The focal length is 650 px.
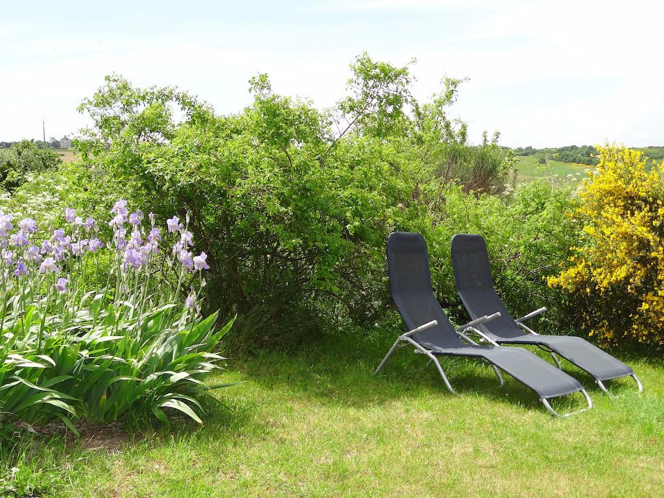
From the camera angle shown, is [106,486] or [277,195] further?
[277,195]

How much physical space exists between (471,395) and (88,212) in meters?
3.88

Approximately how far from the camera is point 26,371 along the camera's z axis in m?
3.64

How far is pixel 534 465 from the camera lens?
148 inches

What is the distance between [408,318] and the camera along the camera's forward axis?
584cm

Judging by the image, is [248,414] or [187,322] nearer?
[248,414]

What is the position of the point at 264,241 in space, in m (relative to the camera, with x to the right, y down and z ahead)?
(-0.64, -0.07, 6.27)

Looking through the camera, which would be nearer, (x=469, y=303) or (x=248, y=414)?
(x=248, y=414)

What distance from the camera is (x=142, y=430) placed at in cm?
387

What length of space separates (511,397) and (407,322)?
1.08 m

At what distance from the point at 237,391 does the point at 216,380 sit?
0.33 metres

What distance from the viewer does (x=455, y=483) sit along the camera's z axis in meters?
3.50

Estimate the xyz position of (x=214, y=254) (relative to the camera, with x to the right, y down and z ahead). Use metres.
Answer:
(-1.10, 0.05, 6.10)

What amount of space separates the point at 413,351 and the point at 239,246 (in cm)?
206

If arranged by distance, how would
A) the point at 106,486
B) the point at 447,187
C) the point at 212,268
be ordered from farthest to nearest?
the point at 447,187
the point at 212,268
the point at 106,486

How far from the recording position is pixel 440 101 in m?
8.95

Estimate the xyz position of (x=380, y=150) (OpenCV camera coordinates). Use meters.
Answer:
(0.48, -0.98, 6.50)

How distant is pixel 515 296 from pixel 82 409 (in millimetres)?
5432

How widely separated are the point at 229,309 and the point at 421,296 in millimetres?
1877

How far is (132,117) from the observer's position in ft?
21.1

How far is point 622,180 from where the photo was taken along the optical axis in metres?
6.75

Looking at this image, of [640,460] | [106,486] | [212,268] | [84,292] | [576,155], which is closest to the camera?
[106,486]

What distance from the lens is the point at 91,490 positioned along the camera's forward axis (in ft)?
10.2
